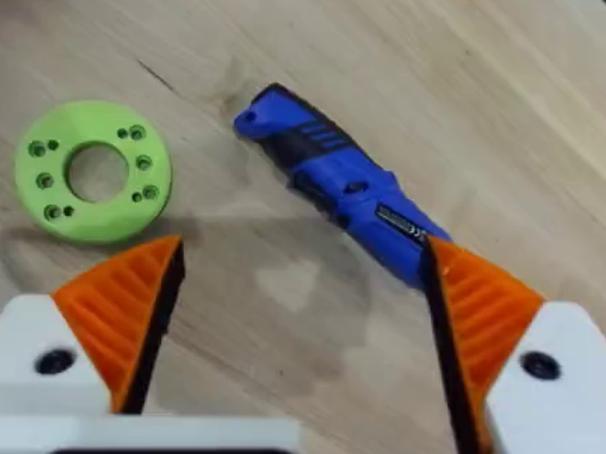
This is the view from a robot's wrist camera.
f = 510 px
In terms of depth, which comes first from the camera: the green disc at column 94, row 171 or pixel column 467, row 88?
The green disc at column 94, row 171
Need to know if pixel column 373, row 287 is further from the camera than pixel column 68, row 208. Return a boolean.
True
Estimate the camera's range to the screwdriver at column 344, row 187.
32.3 centimeters
Tell me how far it is between the screwdriver at column 344, row 187 and pixel column 247, row 194.
7.0 centimeters
Depth reading at pixel column 247, row 194?
35.0 centimeters
Give me the depth of pixel column 420, row 421.
39.3 centimeters
Depth order question: does pixel column 248, row 184 come after pixel column 515, row 318 going away from the camera? Return a boolean.
True
Calculate the distance from the green disc at column 94, row 171 to pixel column 467, row 88.
28.4 centimeters
